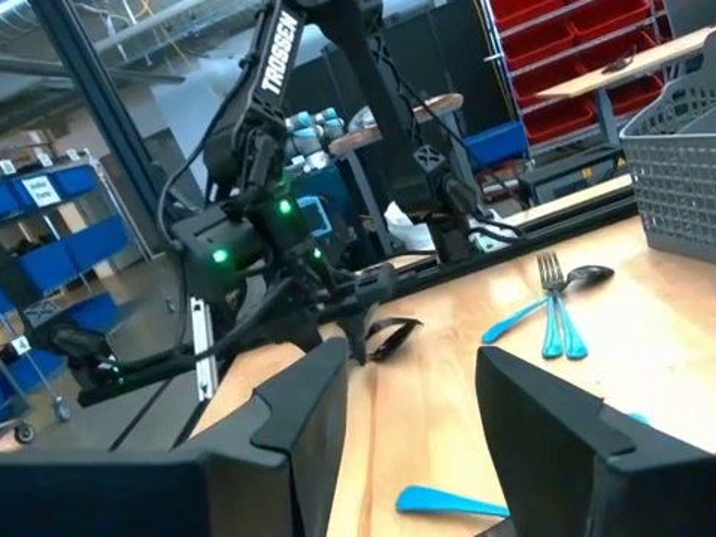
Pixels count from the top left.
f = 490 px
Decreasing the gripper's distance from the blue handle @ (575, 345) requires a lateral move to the right.
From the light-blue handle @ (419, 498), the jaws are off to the left as seen in the photo.
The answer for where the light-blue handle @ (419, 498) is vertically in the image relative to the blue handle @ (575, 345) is down.
